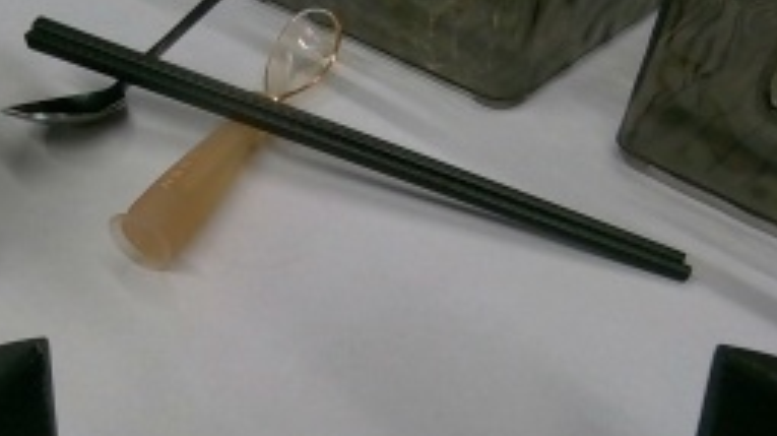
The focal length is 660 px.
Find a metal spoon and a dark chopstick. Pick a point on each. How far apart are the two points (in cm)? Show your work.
Metal spoon: pixel (74, 108), depth ≈ 24.1 cm
Dark chopstick: pixel (65, 44), depth ≈ 23.8 cm
Difference across the image ≈ 2.2 cm
Depth difference = 24.1 − 23.8 = 0.3 cm
Total distance = √(difference across the image² + depth difference²) = √(2.2² + 0.3²) = 2.2 cm
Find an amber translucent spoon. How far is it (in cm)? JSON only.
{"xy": [153, 230], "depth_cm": 19.4}
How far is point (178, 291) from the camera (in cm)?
19.2
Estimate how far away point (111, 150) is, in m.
0.239
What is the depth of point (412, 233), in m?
0.199
